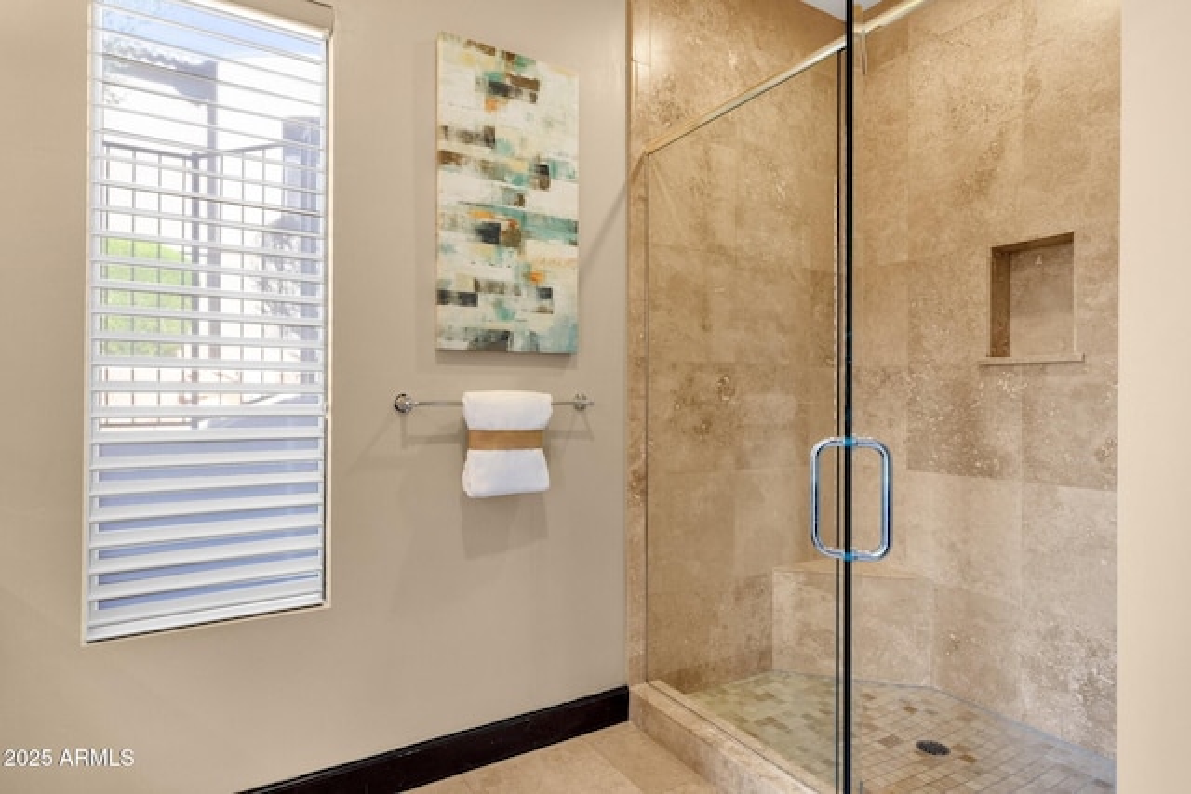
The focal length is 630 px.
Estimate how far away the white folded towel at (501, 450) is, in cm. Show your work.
Endpoints: (505, 390), (505, 496)
True span ~ 29.9 cm
Span in pixels = 496 - 390 = 106 px
Distance = focal length * true span / span in pixels = 630 * 29.9 / 106 = 177.7 cm
